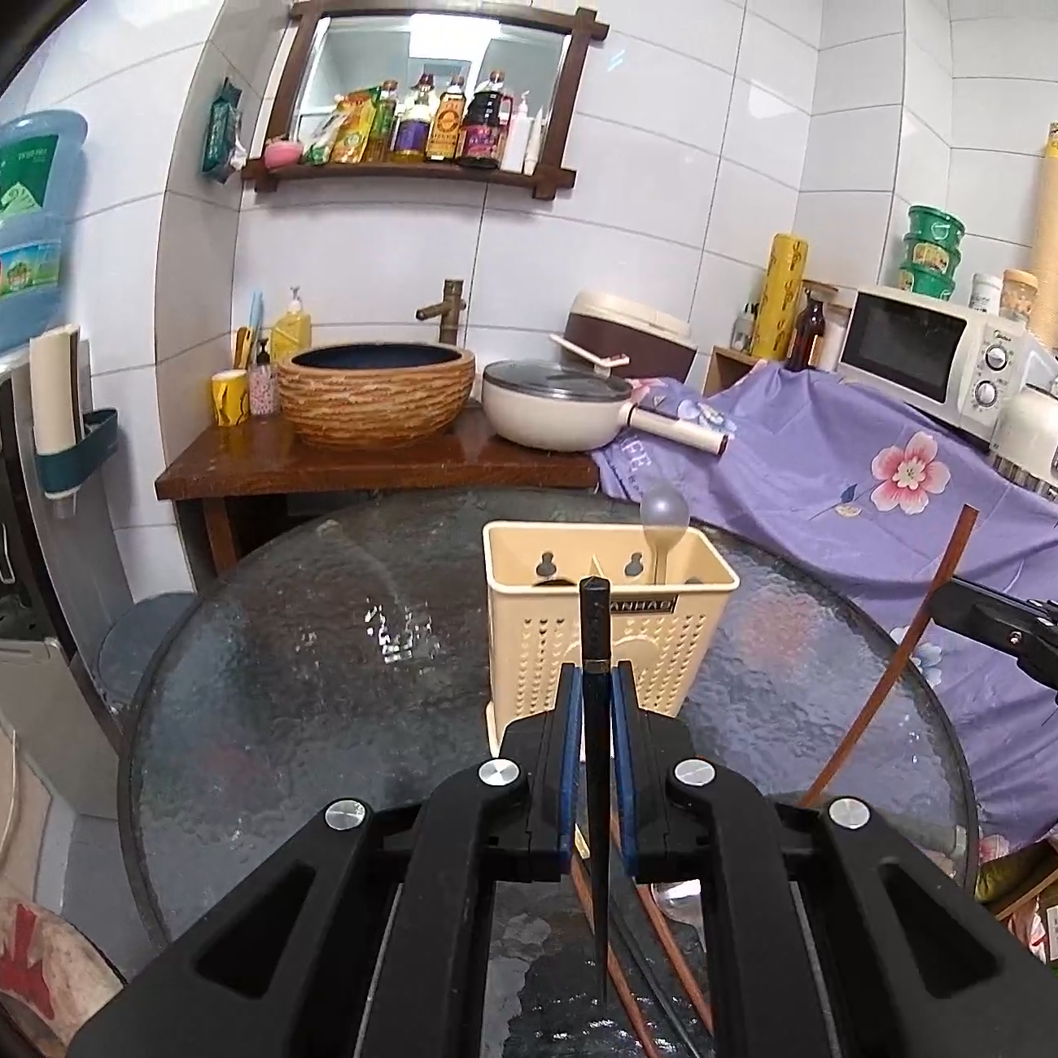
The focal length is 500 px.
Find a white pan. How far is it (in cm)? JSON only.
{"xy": [548, 405], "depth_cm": 80.7}
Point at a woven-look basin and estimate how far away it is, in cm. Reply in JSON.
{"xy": [376, 395], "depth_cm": 70.3}
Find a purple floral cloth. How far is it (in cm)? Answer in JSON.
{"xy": [832, 475], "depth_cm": 90.4}
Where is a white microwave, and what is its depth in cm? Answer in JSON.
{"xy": [955, 361], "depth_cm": 73.7}
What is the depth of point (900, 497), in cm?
77.9
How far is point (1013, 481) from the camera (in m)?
0.59
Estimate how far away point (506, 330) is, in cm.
112.6
